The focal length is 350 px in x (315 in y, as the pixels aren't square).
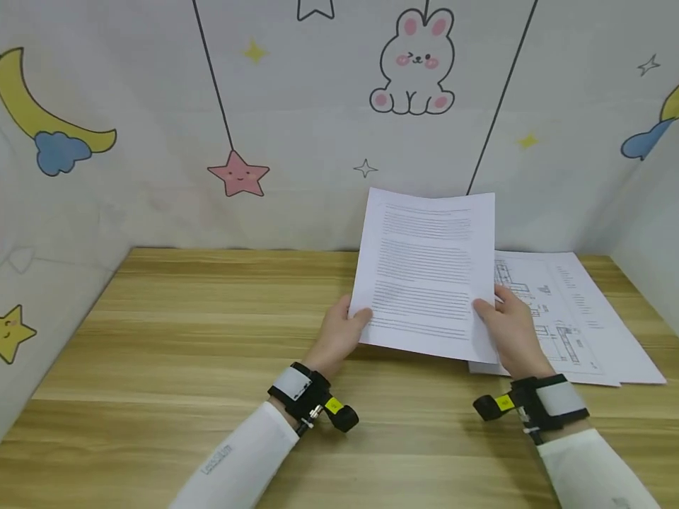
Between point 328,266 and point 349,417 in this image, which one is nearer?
point 349,417

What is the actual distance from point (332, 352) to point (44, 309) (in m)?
0.452

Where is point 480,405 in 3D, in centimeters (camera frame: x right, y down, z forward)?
(17.7, 21.1, 44.7)

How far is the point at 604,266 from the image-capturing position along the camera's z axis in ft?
2.409

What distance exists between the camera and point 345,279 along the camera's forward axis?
66.7cm

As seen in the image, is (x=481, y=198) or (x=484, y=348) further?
(x=481, y=198)

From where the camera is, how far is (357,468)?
0.427 m

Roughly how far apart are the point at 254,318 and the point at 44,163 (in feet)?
1.404

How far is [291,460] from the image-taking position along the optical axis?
43.6cm

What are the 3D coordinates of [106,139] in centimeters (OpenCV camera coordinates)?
(-39.1, -21.4, 55.8)

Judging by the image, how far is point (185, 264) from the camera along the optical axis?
689 millimetres

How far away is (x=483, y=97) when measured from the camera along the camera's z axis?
0.498 metres

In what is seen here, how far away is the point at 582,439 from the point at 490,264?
0.255m

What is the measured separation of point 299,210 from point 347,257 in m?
0.156

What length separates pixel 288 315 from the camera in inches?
23.34

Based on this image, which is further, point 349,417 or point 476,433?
point 476,433

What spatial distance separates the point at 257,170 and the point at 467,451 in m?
0.547

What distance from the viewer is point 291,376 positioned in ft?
1.354

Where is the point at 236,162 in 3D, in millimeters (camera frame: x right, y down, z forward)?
(-171, -170, 567)

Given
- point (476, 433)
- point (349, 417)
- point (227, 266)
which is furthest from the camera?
point (227, 266)

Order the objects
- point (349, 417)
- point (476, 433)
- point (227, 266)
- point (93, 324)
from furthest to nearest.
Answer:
point (227, 266)
point (93, 324)
point (476, 433)
point (349, 417)

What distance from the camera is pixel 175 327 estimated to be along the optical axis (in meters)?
0.570

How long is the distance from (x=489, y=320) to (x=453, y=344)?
0.203 ft
